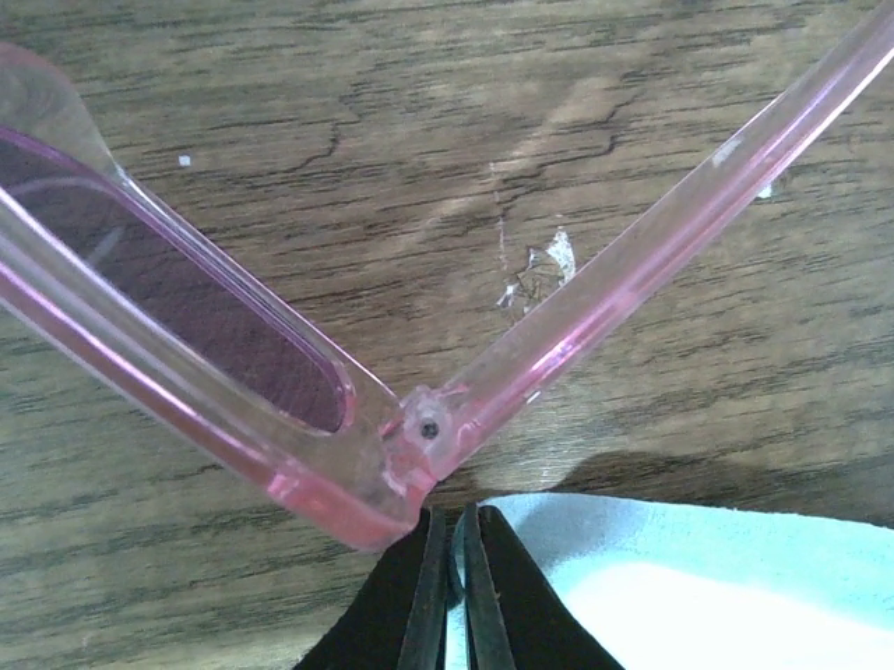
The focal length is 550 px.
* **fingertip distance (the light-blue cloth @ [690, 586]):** 1.9 inches
